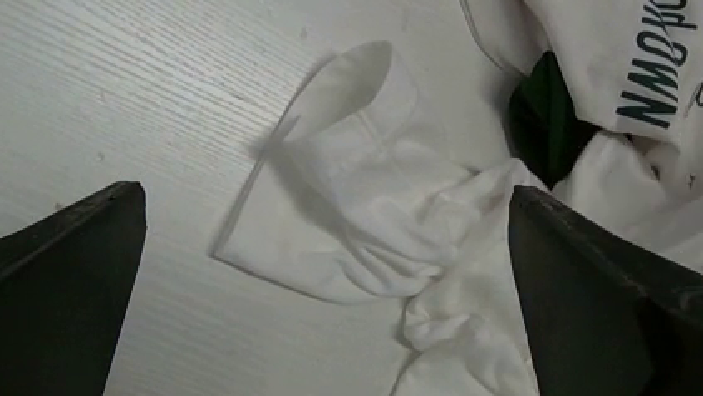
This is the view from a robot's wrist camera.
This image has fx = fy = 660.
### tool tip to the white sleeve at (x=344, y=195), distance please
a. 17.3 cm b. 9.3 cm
a

